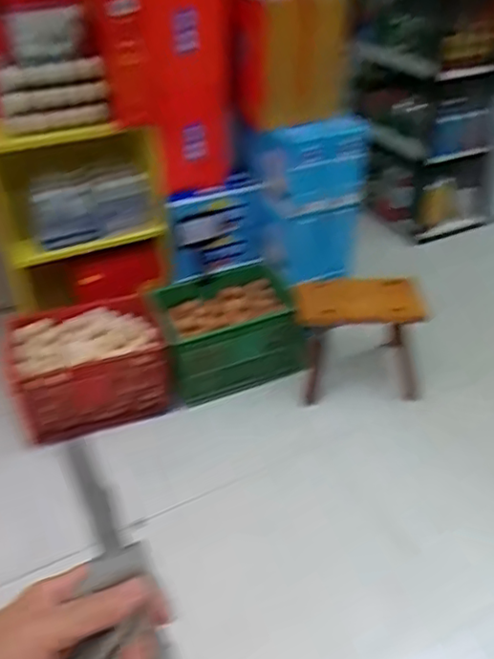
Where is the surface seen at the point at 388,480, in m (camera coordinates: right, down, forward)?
(0.436, 0.467, 1.872)

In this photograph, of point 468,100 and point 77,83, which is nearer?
point 77,83

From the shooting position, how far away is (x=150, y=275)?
208.1 cm

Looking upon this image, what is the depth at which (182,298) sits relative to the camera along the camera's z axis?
6.575 feet

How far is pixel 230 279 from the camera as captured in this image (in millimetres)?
2016

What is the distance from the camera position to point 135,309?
1947 mm

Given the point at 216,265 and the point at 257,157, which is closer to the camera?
the point at 257,157

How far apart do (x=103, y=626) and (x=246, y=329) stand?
4.894 feet

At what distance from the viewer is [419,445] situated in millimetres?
1862

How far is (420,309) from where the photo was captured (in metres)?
1.77

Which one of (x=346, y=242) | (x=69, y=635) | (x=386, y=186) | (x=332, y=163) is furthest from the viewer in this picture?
(x=386, y=186)

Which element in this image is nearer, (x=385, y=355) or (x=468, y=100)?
(x=385, y=355)

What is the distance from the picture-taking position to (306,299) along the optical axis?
2.06 m

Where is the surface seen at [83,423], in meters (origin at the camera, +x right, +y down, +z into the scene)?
(-0.488, 0.281, 1.811)

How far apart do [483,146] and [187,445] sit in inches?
68.50

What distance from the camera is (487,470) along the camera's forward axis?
179.1 cm

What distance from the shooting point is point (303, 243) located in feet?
6.35

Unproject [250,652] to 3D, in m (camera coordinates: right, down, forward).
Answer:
(0.010, 0.823, 1.559)

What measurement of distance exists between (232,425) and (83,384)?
489 mm

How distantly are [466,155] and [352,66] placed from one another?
63.2 cm

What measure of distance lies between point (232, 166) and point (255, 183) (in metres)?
0.23

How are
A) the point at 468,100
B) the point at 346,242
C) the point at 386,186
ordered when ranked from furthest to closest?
the point at 386,186, the point at 468,100, the point at 346,242

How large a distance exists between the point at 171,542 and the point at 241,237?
3.112 feet
